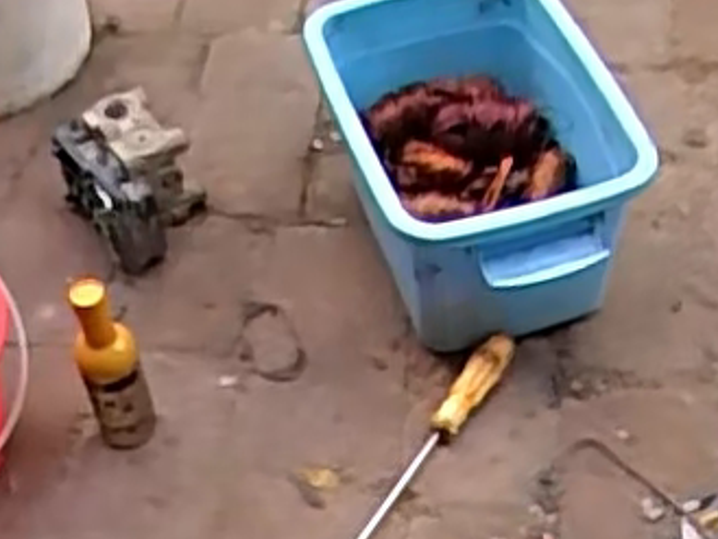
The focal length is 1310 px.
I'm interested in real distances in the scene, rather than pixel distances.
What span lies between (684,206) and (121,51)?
1.932 ft

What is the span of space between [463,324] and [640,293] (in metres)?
0.150

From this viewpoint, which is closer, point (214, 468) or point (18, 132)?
point (214, 468)

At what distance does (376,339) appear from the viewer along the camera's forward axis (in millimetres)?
996

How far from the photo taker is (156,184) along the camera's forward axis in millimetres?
1078

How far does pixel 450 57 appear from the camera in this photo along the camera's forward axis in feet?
3.448

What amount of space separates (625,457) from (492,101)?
301 mm

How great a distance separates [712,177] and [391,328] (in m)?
0.304

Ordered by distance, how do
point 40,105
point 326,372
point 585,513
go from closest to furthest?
point 585,513 → point 326,372 → point 40,105

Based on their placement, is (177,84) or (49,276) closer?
(49,276)

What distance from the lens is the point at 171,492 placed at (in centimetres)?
94.4

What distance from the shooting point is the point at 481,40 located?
1040 mm

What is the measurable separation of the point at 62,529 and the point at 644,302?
46.3 cm

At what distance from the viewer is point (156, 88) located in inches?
49.34

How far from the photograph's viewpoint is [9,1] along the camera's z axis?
3.804 feet

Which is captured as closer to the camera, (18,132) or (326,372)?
(326,372)

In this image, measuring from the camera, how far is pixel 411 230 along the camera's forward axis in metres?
0.880

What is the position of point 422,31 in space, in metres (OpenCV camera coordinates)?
(0.050, -0.186, 1.029)

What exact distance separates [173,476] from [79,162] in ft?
0.919

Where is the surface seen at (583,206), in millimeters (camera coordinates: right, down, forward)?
(151, -42, 872)

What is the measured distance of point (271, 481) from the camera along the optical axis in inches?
36.91

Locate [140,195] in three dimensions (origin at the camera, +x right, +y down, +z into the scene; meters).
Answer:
(-0.172, -0.058, 1.047)

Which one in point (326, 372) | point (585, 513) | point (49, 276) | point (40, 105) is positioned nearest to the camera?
point (585, 513)
